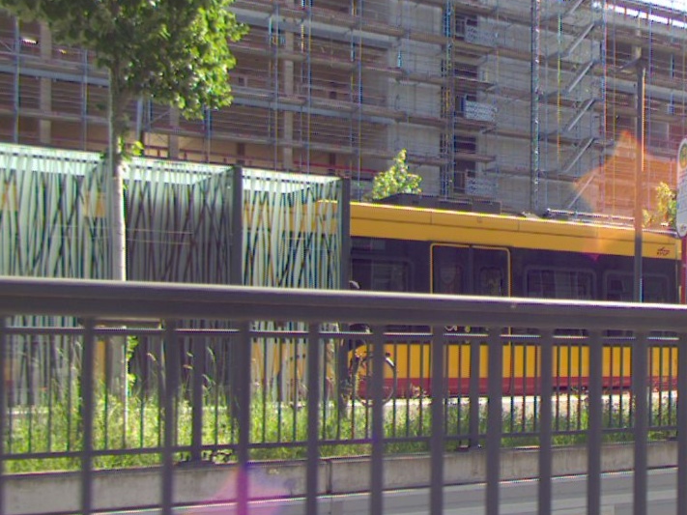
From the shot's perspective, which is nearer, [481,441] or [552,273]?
[481,441]

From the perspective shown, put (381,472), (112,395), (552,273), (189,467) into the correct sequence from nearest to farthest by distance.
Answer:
(189,467)
(381,472)
(112,395)
(552,273)

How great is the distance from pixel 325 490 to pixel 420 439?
1276 mm

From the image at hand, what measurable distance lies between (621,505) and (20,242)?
6133 millimetres

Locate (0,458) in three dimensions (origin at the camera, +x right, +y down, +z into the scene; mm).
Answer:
(-2524, 1453, 7440)

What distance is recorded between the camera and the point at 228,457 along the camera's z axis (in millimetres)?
7439

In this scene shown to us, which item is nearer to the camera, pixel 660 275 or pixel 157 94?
pixel 157 94

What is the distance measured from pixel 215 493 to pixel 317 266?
11.9 ft

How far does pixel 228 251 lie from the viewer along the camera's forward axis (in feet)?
33.3

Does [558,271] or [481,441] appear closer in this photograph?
[481,441]

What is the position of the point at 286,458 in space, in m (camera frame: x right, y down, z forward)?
(-0.43, 1.53, 7.56)

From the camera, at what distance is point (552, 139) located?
176ft

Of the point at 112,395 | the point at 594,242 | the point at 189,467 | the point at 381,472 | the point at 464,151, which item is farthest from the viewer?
the point at 464,151

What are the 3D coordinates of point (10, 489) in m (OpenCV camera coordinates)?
(-2.25, 1.53, 6.79)

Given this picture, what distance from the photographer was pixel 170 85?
353 inches

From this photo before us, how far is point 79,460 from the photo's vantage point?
7549 mm

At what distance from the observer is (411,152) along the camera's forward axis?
48847 millimetres

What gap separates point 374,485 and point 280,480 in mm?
754

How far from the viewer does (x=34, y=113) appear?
142ft

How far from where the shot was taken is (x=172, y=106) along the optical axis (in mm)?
9393

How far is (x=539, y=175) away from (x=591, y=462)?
45.7m

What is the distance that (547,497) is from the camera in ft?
27.6

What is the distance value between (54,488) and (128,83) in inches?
138
